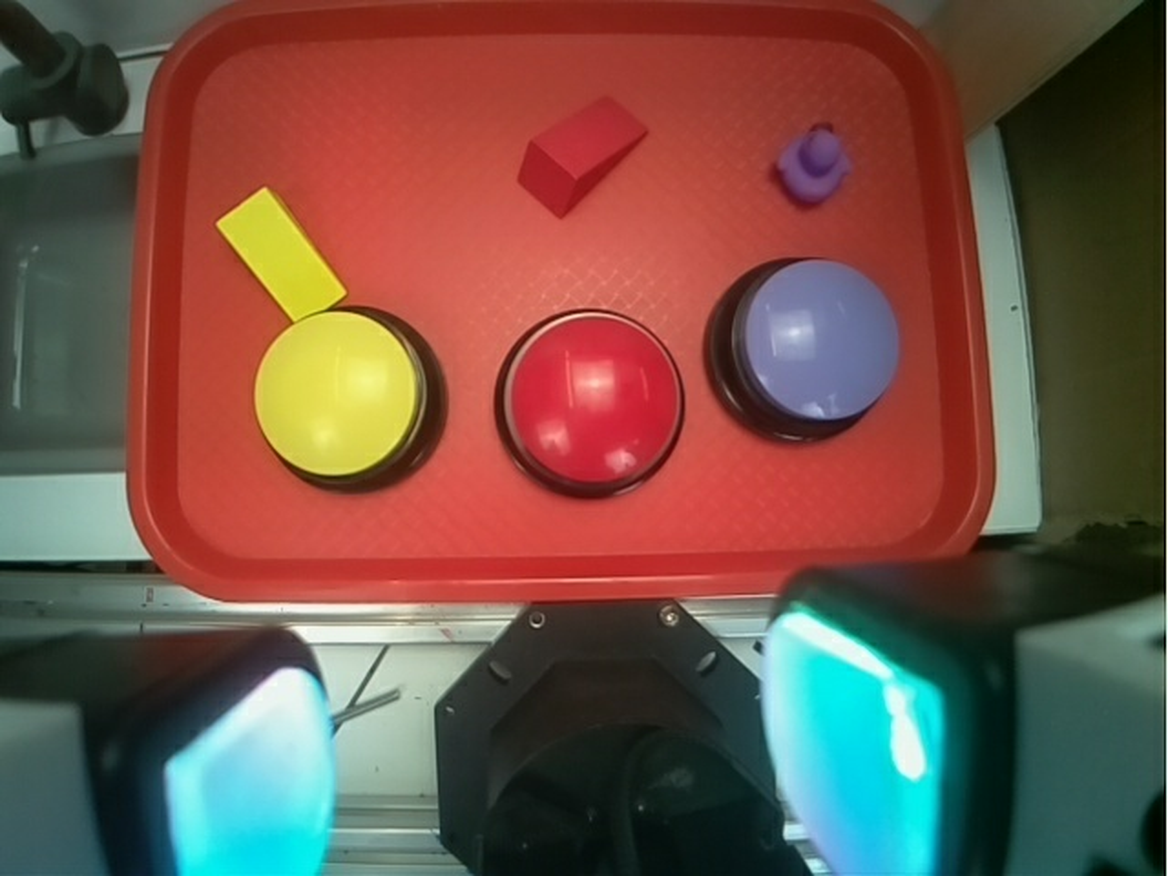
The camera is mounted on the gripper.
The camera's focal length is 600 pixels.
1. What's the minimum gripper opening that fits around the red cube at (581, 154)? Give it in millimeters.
32 millimeters
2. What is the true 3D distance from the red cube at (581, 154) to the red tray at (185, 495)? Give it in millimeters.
250 millimeters
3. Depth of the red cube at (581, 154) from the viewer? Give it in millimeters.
278 millimeters
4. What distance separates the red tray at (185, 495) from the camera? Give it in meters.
0.28 meters
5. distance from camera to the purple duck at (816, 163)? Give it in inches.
11 inches
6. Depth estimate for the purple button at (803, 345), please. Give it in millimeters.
255 millimeters
